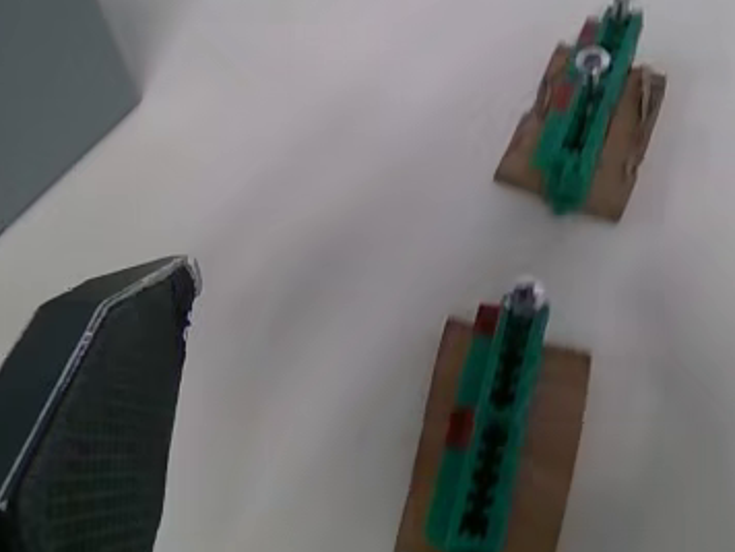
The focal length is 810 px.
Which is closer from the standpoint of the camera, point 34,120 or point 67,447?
point 67,447

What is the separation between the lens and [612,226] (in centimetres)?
15.2

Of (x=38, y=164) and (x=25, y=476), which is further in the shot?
(x=38, y=164)

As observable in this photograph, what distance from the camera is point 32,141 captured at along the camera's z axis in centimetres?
16.2

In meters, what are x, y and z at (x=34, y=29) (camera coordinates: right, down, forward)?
(-0.061, -0.045, 0.149)

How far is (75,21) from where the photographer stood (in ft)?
0.51

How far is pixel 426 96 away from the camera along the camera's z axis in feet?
0.57

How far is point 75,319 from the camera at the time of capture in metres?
0.08

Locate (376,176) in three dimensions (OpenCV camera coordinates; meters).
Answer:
(0.002, -0.020, 0.164)

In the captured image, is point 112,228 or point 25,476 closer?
point 25,476

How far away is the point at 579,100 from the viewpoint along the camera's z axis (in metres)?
0.15

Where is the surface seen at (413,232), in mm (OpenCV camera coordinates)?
(9, -8, 156)

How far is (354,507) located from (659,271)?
6.9 cm

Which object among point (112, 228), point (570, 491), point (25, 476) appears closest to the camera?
point (25, 476)

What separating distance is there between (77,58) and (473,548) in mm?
118

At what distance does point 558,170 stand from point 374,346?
0.05 metres

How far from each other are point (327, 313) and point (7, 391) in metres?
0.09

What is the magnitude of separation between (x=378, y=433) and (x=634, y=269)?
55 mm

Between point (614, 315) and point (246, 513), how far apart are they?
2.80 inches

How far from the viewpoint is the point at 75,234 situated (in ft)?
0.54

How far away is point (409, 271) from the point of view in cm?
15.2

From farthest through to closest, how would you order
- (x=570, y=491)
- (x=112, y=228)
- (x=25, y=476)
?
1. (x=112, y=228)
2. (x=570, y=491)
3. (x=25, y=476)

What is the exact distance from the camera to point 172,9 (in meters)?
0.19
